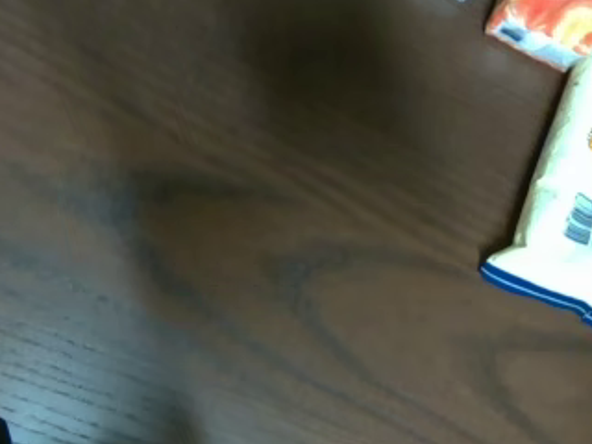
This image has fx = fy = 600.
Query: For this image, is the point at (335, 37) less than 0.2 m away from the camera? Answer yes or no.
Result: No
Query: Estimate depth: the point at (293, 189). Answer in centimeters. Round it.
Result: About 30 cm
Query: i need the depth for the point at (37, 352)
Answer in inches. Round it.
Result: About 10 in
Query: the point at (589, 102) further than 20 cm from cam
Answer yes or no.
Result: Yes
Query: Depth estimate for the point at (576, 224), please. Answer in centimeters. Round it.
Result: About 30 cm
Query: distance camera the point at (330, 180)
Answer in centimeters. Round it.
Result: About 30 cm
